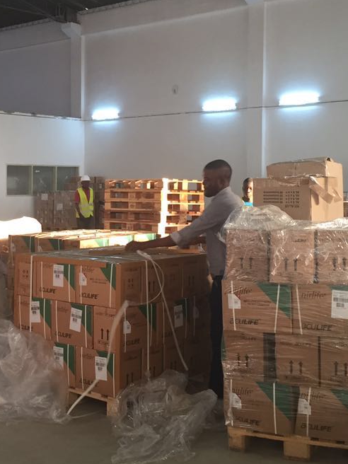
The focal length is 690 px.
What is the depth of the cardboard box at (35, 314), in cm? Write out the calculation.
Opposite edges: (45, 299), (45, 339)
True span ≈ 31.8 cm
Span in pixels = 339 − 299 = 40 px
Distance = focal length × true span ÷ span in pixels = 690 × 31.8 ÷ 40 = 548.5 cm
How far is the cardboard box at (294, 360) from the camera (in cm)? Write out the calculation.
Opposite edges: (297, 336), (297, 383)
True span ≈ 28.9 cm
Span in pixels = 383 − 336 = 47 px
Distance = focal length × true span ÷ span in pixels = 690 × 28.9 ÷ 47 = 424.3 cm
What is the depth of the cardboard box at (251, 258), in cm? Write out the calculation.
Opposite edges: (247, 229), (247, 281)
True span ≈ 33.3 cm
Span in pixels = 281 − 229 = 52 px
Distance = focal length × true span ÷ span in pixels = 690 × 33.3 ÷ 52 = 441.9 cm
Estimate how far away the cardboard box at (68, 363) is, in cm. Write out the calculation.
Opposite edges: (65, 344), (71, 388)
True span ≈ 34.0 cm
Span in pixels = √((71 − 65)² + (388 − 344)²) = 44 px
Distance = focal length × true span ÷ span in pixels = 690 × 34.0 ÷ 44 = 533.2 cm
